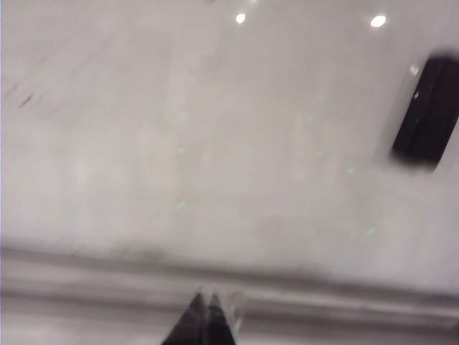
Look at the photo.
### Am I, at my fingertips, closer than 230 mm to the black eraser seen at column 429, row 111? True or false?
False

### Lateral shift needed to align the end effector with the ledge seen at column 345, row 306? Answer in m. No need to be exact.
Approximately 0.15 m to the right.

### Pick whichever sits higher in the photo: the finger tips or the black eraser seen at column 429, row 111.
The black eraser seen at column 429, row 111 is higher in the photo.

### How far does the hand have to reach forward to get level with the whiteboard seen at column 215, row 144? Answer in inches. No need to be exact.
11 in ahead.

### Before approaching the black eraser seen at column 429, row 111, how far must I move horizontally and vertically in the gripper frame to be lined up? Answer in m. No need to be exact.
Shift 0.24 m to the right and 0.04 m down.

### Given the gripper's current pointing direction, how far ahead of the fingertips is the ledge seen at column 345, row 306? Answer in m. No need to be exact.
About 0.23 m.

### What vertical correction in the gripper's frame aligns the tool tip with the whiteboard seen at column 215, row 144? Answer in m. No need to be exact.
The gripper's vertical error to the whiteboard seen at column 215, row 144, expressed in its own frame, is 0.08 m down.

